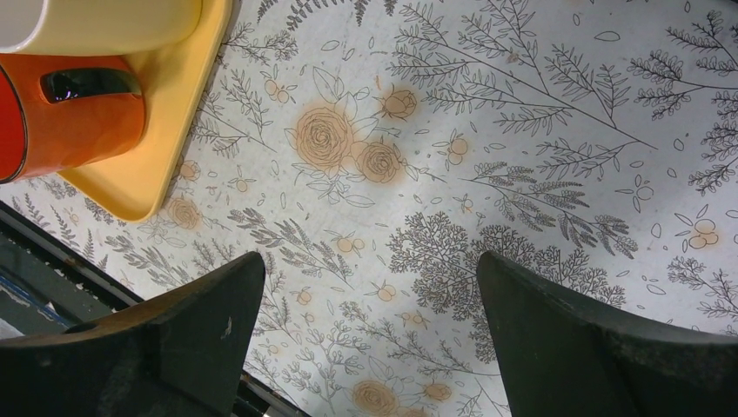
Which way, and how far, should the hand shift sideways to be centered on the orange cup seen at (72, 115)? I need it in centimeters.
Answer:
Left 17.7 cm
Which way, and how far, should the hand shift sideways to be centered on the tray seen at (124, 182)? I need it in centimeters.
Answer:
Left 20.4 cm
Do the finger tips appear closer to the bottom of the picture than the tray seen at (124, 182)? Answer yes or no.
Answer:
Yes
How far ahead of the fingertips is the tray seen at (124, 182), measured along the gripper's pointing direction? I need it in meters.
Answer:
0.135 m
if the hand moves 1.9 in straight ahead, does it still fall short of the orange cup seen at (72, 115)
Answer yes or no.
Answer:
Yes
